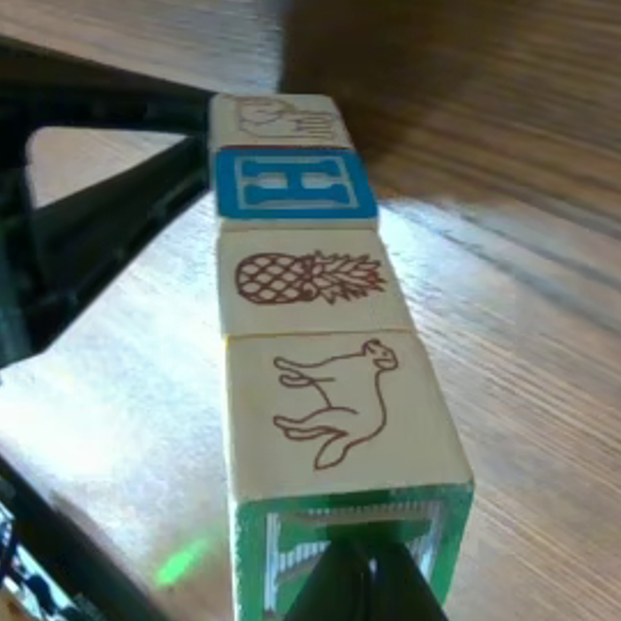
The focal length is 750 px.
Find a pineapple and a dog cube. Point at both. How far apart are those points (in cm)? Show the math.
Pineapple: at (279, 279), depth ≈ 12.1 cm
Dog cube: at (350, 468), depth ≈ 9.3 cm
Offset across the image ≈ 2.7 cm
Depth offset = 12.1 - 9.3 = 2.8 cm
Straight-line distance = sqrt(offset across the image^2 + depth offset^2) = sqrt(2.7^2 + 2.8^2) = 3.9 cm
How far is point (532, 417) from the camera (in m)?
0.181
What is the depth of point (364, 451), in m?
0.095
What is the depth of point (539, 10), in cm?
14.1
